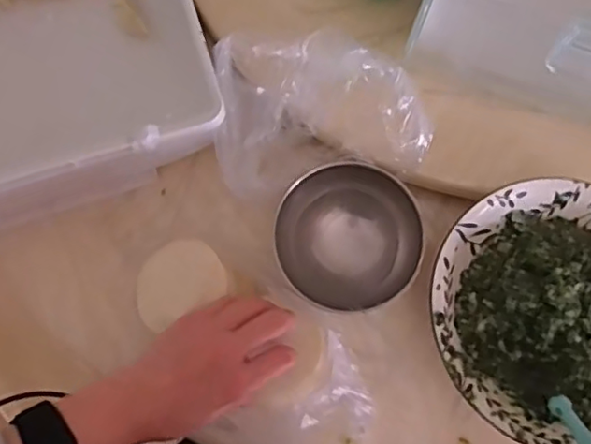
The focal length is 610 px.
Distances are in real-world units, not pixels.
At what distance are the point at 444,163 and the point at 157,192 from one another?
0.865 feet

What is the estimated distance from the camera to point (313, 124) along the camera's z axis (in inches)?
20.77

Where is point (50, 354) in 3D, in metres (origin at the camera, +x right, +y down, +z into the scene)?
(-0.362, 0.191, 0.920)

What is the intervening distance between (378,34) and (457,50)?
7.4cm

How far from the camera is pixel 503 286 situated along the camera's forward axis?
487 millimetres

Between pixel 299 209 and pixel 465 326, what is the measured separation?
16.6 cm

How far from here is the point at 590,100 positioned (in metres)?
0.531

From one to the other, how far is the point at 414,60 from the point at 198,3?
0.684ft

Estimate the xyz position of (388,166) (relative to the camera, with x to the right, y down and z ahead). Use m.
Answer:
(0.081, -0.050, 0.524)

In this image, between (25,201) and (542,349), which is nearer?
(542,349)

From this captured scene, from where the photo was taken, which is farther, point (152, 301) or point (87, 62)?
point (87, 62)

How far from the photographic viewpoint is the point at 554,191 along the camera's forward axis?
51.1 centimetres

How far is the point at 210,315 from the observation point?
462 millimetres

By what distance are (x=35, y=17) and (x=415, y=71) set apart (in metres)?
0.378

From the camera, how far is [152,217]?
0.558 m

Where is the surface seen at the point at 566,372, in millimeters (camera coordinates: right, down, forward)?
(210, 114, 485)

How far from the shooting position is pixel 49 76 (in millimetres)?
567

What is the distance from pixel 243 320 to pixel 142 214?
16.3cm

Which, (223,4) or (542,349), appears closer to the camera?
(542,349)

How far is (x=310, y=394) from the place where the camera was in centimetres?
49.5

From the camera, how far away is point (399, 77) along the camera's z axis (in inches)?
19.40
